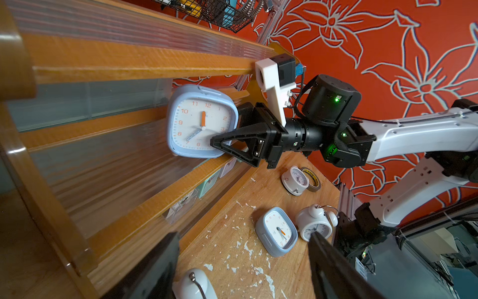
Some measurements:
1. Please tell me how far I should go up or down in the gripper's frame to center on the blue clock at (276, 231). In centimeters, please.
27.4 centimeters down.
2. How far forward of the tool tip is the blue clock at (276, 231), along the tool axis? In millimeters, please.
215 millimeters.
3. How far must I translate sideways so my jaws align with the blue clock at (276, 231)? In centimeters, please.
8.5 centimeters right.
